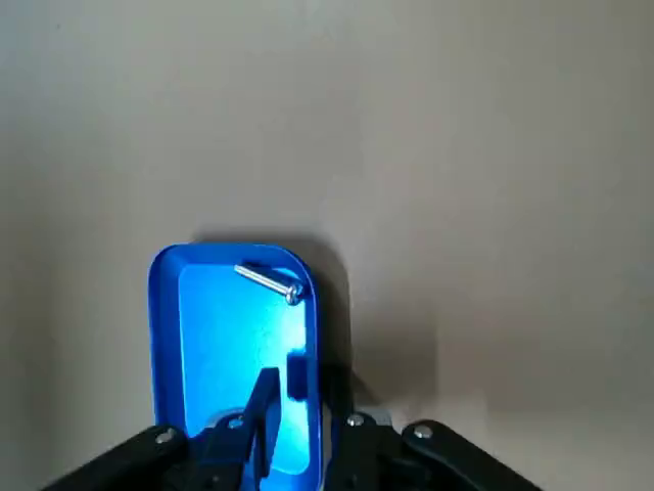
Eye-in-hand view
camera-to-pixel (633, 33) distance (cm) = 11
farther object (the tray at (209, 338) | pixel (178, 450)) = tray at (209, 338)
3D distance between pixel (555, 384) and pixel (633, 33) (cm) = 11
